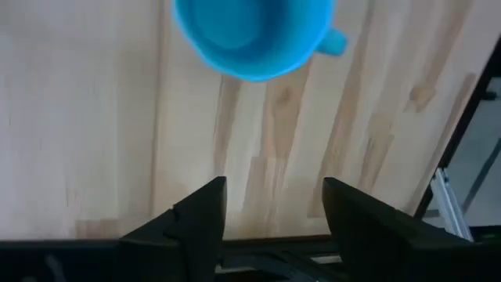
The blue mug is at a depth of 217 mm.
